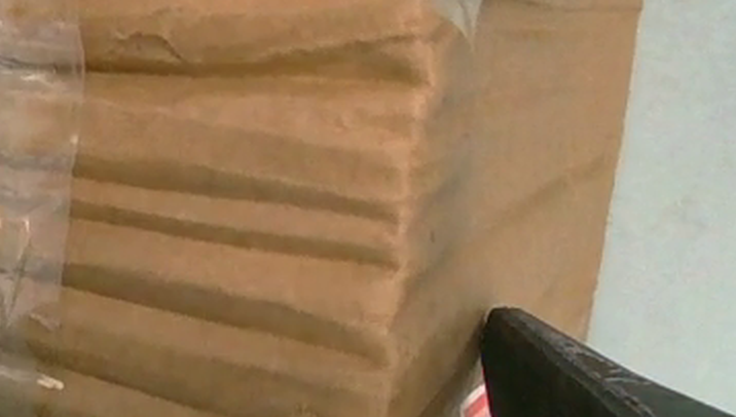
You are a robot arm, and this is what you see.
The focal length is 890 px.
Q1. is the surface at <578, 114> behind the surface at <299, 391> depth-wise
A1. Yes

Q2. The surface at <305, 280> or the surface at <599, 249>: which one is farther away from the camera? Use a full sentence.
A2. From the camera's viewpoint, the farther of the surface at <305, 280> and the surface at <599, 249> is the surface at <599, 249>.

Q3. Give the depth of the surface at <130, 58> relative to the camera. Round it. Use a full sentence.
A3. The surface at <130, 58> is at a depth of 0.10m.

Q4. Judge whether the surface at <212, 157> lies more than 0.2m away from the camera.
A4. No

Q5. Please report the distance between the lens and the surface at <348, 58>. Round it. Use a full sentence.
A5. The range from the camera to the surface at <348, 58> is 0.10m.

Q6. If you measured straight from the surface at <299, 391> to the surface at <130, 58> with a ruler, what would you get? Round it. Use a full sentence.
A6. The real-world distance between the surface at <299, 391> and the surface at <130, 58> is approximately 0.04m.

